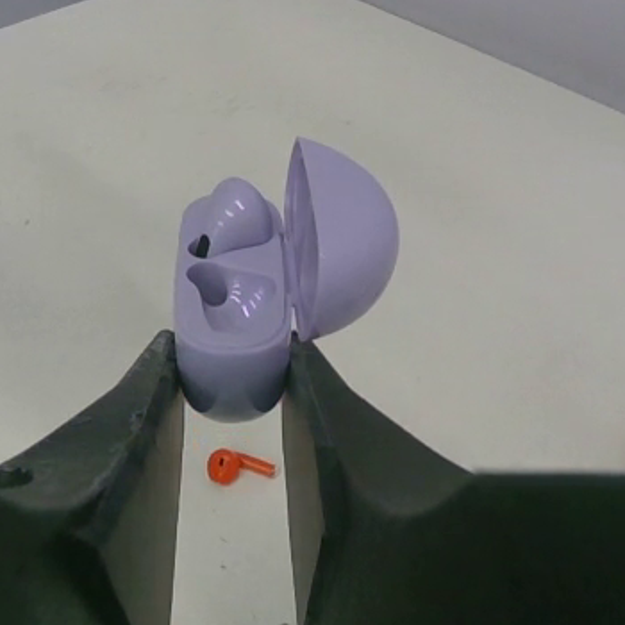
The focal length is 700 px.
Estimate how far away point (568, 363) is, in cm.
37.6
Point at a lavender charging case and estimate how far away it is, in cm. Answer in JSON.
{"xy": [252, 265], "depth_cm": 12.5}
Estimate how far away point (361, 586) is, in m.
0.059
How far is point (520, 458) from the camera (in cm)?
33.5
